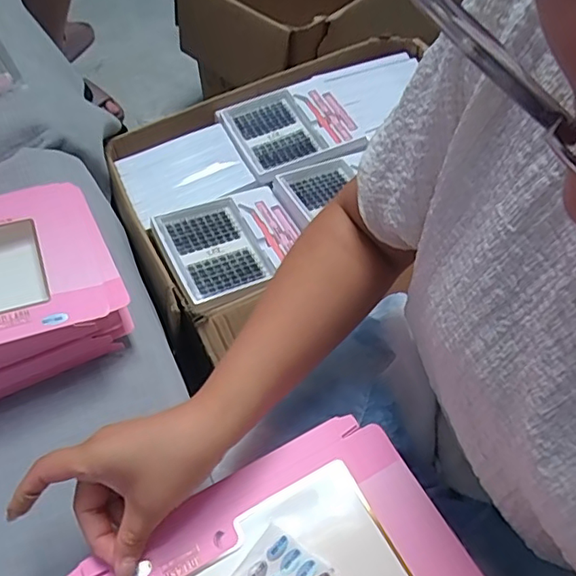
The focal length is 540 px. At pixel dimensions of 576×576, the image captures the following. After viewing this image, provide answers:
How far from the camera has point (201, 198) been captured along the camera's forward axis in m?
0.762

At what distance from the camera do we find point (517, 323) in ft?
0.903

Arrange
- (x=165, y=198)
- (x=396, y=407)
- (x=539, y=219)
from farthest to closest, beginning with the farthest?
(x=165, y=198) → (x=396, y=407) → (x=539, y=219)

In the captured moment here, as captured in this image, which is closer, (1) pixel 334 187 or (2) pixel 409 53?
(1) pixel 334 187

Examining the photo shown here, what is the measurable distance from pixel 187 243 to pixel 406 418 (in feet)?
1.219

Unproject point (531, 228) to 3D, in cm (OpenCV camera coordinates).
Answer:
(11.5, -2.8, 25.8)

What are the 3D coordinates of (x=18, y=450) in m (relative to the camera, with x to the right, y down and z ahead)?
(-0.220, 0.132, 0.444)

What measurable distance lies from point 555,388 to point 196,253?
0.515m

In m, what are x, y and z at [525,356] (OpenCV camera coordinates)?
(0.119, 0.034, 0.273)

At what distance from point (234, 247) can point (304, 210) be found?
0.113 meters

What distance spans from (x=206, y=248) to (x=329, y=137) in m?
0.255

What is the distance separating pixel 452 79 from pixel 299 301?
0.587 feet

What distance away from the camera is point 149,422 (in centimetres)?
35.3

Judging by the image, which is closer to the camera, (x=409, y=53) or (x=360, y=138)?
(x=360, y=138)

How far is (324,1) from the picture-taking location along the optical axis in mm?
1335

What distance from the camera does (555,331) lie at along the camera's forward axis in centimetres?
25.5

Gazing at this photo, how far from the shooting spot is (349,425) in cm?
41.3

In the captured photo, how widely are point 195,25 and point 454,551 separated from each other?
1036 mm

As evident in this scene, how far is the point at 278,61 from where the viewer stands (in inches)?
37.33

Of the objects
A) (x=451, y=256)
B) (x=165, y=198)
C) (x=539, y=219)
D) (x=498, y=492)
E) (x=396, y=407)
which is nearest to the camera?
(x=539, y=219)

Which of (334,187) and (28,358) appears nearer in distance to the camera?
(28,358)

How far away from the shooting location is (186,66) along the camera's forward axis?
4.508ft

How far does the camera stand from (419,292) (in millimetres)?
353
